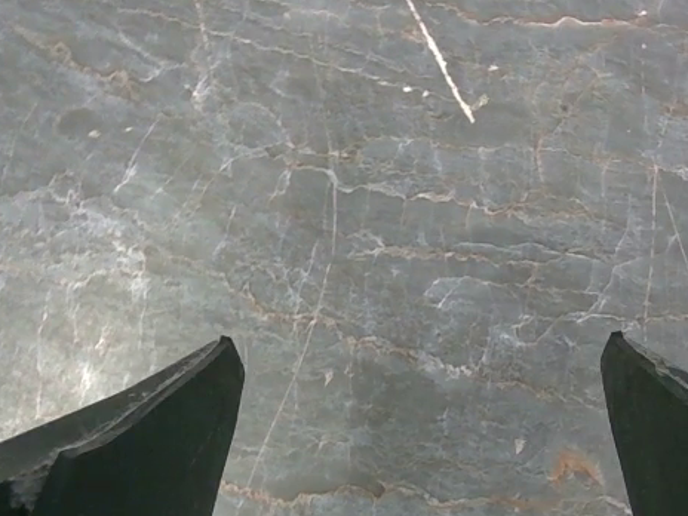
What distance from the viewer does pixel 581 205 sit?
0.778 feet

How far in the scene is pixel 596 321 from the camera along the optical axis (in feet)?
0.753

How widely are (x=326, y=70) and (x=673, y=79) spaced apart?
0.139 m

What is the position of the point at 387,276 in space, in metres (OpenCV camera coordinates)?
(0.017, 0.007, 0.234)

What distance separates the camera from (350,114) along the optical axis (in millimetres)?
245

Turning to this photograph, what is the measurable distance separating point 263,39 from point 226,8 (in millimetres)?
18

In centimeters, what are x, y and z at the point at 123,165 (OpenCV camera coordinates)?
(-7.8, -3.3, 24.2)

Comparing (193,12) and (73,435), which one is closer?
(73,435)

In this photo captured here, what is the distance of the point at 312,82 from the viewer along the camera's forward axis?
0.247 meters

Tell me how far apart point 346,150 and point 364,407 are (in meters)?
0.094

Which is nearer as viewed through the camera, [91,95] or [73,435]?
[73,435]

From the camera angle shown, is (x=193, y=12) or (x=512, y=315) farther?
(x=193, y=12)

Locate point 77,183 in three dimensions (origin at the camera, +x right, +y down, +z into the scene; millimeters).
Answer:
(-93, -26, 242)

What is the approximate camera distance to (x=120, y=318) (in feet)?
0.763

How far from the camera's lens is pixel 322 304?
0.232 meters

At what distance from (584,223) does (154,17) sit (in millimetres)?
179

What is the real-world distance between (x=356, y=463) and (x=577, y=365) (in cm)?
8.8

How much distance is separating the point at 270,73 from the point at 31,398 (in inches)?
5.55

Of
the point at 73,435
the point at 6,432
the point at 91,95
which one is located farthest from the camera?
the point at 91,95

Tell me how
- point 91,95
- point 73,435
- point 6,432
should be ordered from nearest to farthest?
point 73,435
point 6,432
point 91,95

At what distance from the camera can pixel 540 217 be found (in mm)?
237

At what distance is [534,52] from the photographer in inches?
9.77

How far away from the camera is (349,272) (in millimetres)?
234
